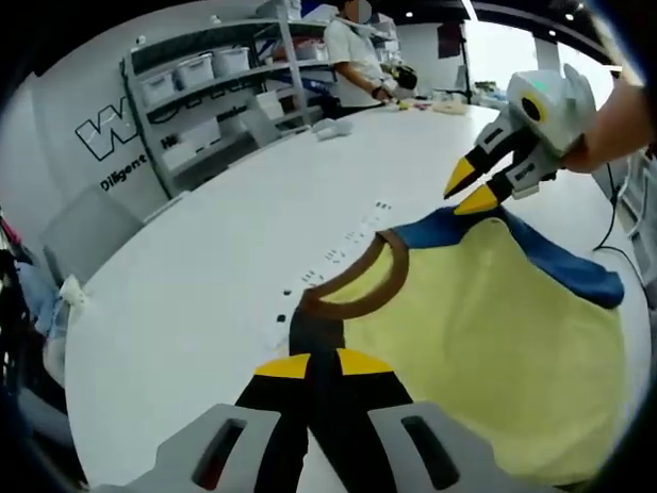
the spot at pixel [344, 194] depth from viewpoint (cm) = 39.6
range to the spot at pixel [219, 138] (cm) = 174.3
depth reading for the spot at pixel [412, 348] (cm) = 16.9
